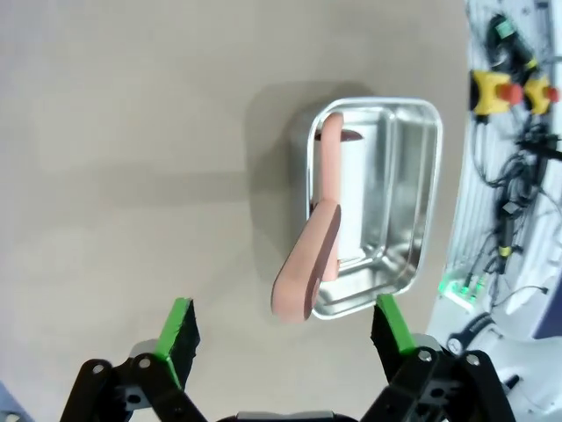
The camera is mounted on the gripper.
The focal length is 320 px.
[request] Let me know whether the point at (x=483, y=61) is farther from the camera than 25 centimetres.
[reply] Yes
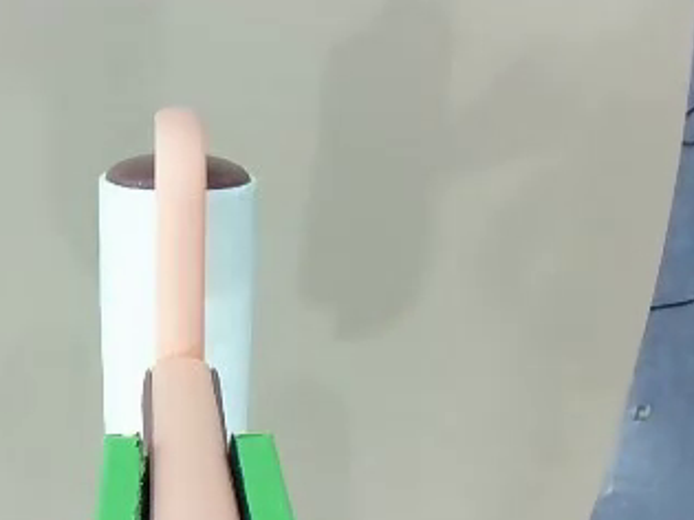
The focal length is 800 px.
[request] Let me know whether the point at (x=64, y=76) is farther from the camera than 23 centimetres.
[reply] Yes
